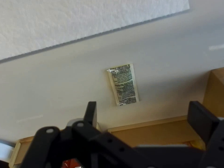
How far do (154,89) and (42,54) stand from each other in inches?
6.76

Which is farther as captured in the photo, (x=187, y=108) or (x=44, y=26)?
(x=187, y=108)

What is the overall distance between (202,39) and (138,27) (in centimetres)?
8.5

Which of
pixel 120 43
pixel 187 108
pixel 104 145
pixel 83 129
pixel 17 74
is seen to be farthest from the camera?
pixel 187 108

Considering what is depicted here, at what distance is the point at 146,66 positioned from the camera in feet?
0.787

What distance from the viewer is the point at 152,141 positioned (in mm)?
302

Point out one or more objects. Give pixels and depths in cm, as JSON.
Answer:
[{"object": "low wooden tea box", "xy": [220, 100], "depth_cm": 24.4}, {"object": "white sachet", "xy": [123, 85], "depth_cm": 25.8}]

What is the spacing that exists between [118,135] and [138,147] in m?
0.238

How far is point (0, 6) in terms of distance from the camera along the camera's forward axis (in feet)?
0.561

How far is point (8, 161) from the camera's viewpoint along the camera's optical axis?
0.316 meters

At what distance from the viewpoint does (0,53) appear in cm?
20.6

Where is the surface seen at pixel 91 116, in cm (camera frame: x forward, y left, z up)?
(12.8, 1.5, -2.4)

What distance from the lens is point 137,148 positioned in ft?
0.307

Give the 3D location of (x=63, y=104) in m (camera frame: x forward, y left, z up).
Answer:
(0.282, 0.080, -0.034)

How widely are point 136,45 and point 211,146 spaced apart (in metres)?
0.154

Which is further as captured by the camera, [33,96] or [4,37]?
[33,96]

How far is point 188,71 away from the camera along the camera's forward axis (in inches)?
9.94

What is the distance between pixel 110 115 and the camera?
31.0 cm
